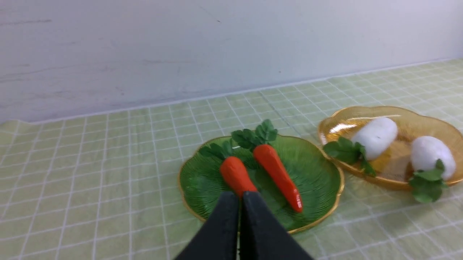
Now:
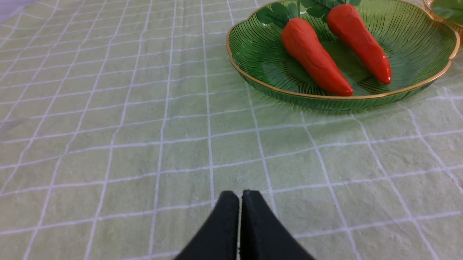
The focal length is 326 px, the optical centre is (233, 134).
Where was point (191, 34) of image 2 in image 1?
[146, 162]
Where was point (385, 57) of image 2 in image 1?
[296, 190]
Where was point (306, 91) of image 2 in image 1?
hidden
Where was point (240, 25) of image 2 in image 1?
[187, 162]
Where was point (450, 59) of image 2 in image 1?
[337, 195]
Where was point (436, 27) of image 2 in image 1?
[329, 162]
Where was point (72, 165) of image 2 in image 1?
out of view
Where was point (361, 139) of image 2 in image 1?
out of view
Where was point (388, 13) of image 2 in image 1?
[296, 148]
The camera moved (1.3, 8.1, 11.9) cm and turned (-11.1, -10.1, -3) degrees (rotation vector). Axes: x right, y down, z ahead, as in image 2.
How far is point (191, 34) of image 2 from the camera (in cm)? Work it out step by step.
Match in image 1: (146, 162)
Lens distortion: small
Corrected for the turn = (146, 162) rotated by (11.1, 10.1, 3) degrees = (206, 96)
Disparity in y = 96 − 34 = 62 px
Pixels from centre = 96 − 134 = -38 px
Depth = (focal length × move down − pixels from centre × move ahead) ÷ disparity = (326 × 8.1 − (-38) × 11.9) ÷ 62 = (2640.6 − (-452.2)) ÷ 62 = 3092.8 ÷ 62 = 49.9 cm
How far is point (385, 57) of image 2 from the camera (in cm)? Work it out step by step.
Match in image 1: (296, 190)
Lens distortion: small
Corrected for the turn = (296, 190) rotated by (11.1, 10.1, 3) degrees = (355, 132)
Disparity in y = 132 − 57 = 75 px
Pixels from centre = 132 − 134 = -2 px
Depth = (focal length × move down − pixels from centre × move ahead) ÷ disparity = (326 × 8.1 − (-2) × 11.9) ÷ 75 = (2640.6 − (-23.8)) ÷ 75 = 2664.4 ÷ 75 = 35.5 cm
